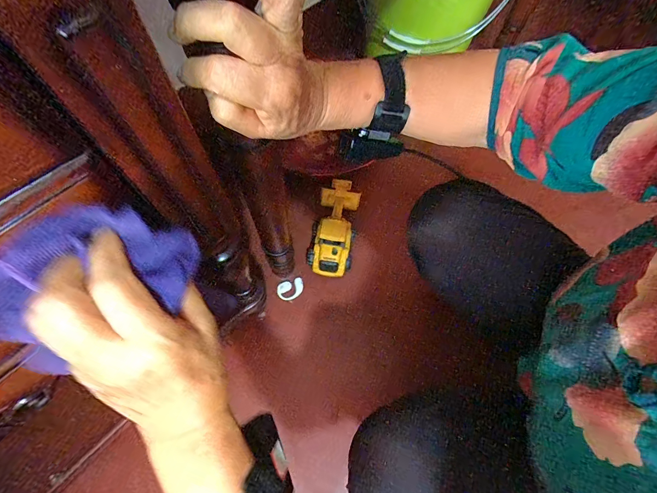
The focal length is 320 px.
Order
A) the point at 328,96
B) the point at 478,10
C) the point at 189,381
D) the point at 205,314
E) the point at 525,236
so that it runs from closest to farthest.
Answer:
the point at 189,381 → the point at 205,314 → the point at 328,96 → the point at 525,236 → the point at 478,10

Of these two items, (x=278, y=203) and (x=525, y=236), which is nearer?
(x=525, y=236)

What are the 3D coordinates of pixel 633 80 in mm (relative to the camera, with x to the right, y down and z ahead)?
(223, -122, 239)

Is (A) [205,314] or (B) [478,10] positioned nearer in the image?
(A) [205,314]

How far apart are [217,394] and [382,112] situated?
28.2cm

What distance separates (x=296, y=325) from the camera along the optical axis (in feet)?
2.166

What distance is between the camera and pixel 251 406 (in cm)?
59.6

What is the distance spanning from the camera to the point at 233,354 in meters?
0.625

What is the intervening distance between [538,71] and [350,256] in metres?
0.446

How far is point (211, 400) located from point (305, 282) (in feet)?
1.482

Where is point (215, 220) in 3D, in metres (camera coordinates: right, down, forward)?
(-0.213, -0.049, 0.610)

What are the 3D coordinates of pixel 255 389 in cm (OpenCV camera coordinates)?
(-13.9, 27.3, 61.2)

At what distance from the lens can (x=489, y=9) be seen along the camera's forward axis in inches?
29.13

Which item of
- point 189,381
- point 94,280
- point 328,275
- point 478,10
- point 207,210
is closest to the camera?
point 94,280

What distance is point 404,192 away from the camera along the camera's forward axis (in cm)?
69.5

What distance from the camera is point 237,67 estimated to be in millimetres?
213

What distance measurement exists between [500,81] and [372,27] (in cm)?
63.5

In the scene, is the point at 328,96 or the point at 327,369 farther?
the point at 327,369

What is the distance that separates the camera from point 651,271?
22.8cm

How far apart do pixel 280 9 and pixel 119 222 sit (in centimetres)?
16.3

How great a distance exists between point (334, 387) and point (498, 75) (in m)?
0.570

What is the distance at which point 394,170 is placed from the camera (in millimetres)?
655

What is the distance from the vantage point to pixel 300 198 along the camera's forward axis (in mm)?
712
